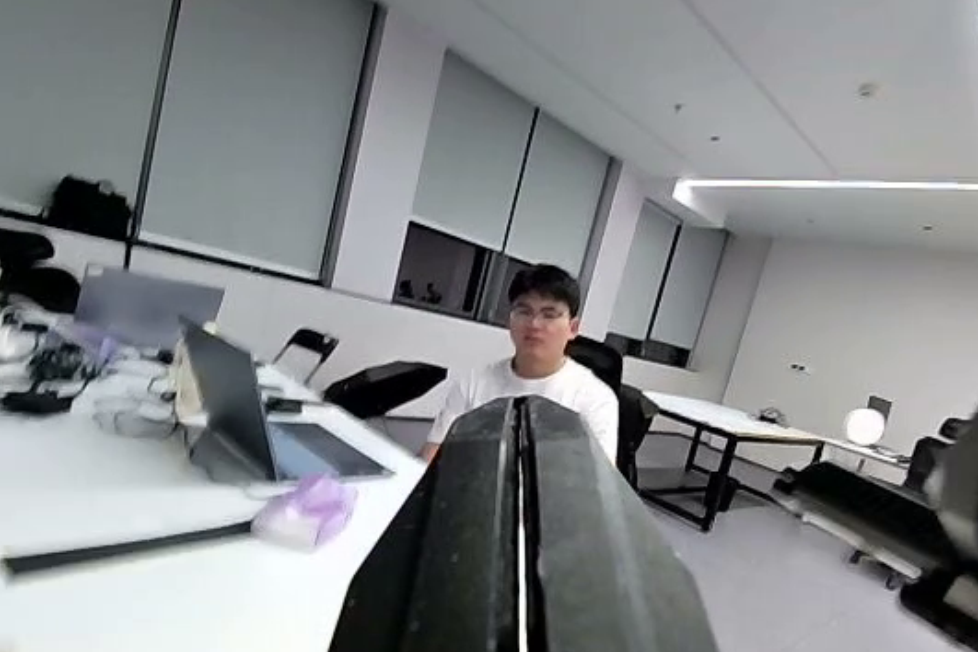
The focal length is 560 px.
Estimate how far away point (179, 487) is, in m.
0.832
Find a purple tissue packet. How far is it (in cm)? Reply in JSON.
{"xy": [304, 518], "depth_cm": 76.6}
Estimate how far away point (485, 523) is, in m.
0.065
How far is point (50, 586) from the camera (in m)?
0.562
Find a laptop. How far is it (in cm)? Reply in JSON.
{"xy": [218, 367], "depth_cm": 97.8}
